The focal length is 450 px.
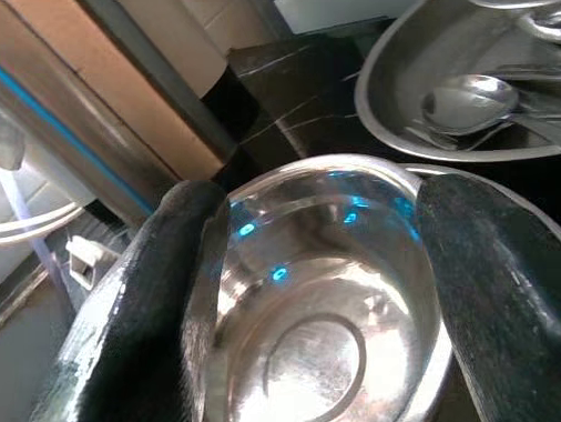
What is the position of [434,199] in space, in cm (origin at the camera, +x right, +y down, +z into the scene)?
(3.1, -0.3, 8.9)

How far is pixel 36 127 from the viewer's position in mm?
259

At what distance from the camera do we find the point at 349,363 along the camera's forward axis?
0.532 ft

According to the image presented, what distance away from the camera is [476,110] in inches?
8.04

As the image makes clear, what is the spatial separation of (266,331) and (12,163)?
0.267 meters

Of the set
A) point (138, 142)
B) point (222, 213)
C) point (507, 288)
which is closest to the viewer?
point (507, 288)

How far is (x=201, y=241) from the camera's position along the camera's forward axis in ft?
0.232

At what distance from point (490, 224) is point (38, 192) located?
0.473m

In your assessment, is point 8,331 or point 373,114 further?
point 8,331

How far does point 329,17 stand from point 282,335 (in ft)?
1.158

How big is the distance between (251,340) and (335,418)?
0.048m

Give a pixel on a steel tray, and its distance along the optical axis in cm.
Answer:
[429,86], 23.8 cm

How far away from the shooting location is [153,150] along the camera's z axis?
0.289 m

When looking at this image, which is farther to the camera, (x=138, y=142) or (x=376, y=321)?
(x=138, y=142)

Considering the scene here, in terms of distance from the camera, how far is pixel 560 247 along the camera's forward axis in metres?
0.069

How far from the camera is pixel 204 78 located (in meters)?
0.396

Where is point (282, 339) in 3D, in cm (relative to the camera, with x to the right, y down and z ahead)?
(0.1, 5.3, 18.4)

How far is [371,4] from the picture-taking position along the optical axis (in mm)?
386
